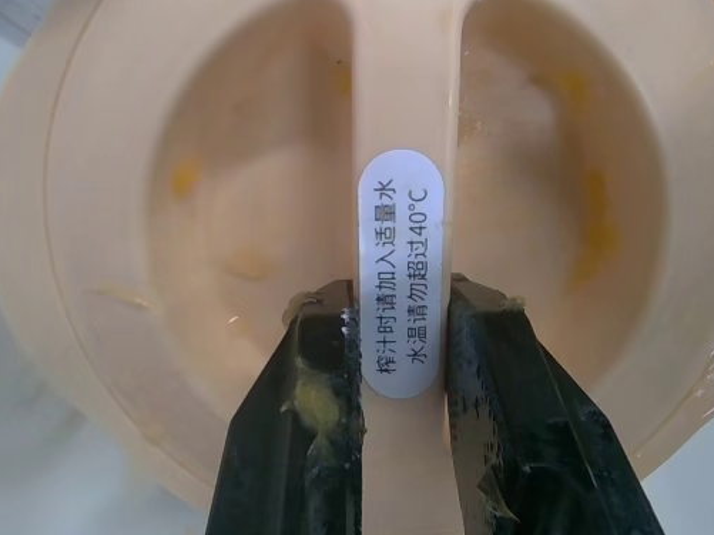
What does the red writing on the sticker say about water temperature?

The writing is dark grey or black rather than red, and it says the water should not exceed 40°C.

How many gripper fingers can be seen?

Two.

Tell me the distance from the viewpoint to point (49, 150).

About 3.6 in.

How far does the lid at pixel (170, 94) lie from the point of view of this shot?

About 3.6 in.

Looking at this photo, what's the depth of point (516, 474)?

About 2.5 in.

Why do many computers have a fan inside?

The fan moves air over the hot parts to keep them from overheating.

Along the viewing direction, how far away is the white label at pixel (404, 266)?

About 3.4 in.

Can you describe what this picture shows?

A close view of two dark gripper fingers around the handle of a round, pale peach-coloured plastic object, with a printed label on the handle and yellowish bits of residue around it.

